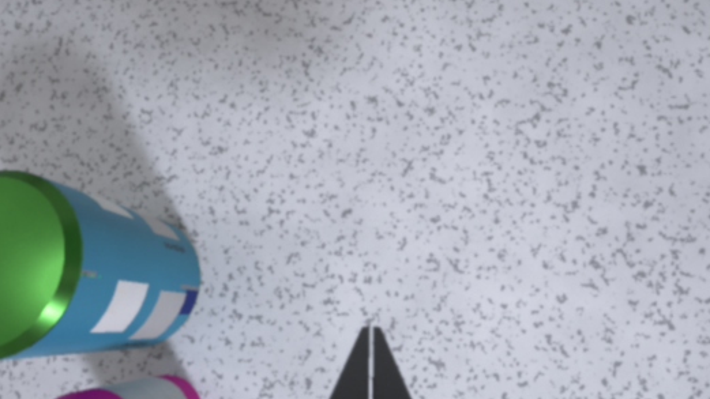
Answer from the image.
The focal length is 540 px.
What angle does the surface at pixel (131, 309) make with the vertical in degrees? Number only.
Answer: 0
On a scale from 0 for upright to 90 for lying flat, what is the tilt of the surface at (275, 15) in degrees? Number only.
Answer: 90
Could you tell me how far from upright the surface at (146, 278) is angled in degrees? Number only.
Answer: 0
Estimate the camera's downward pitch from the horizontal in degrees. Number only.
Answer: 74
